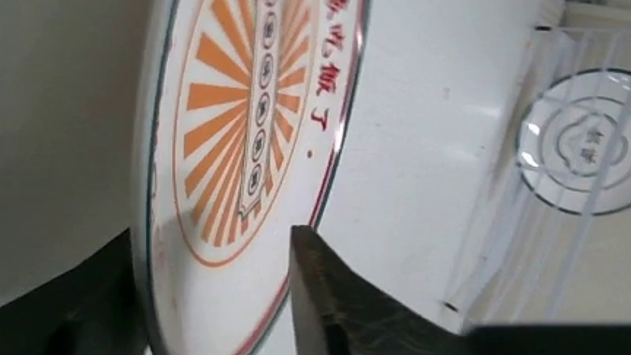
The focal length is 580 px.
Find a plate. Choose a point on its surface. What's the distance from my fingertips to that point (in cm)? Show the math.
Where the fingertips would meet: pixel (221, 236), depth ≈ 14.9 cm
Plate: pixel (595, 158), depth ≈ 69.3 cm
Ahead = object depth - fingertip depth = 69.3 - 14.9 = 54.4 cm
Right of the fingertips ≈ 43.7 cm
Down from the fingertips ≈ -3.3 cm
Distance = √(ahead² + right² + down²) = √(54.4² + 43.7² + (-3.3)²) = 69.9 cm
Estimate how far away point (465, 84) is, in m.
0.454
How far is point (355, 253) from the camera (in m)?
0.361
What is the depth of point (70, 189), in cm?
14.9
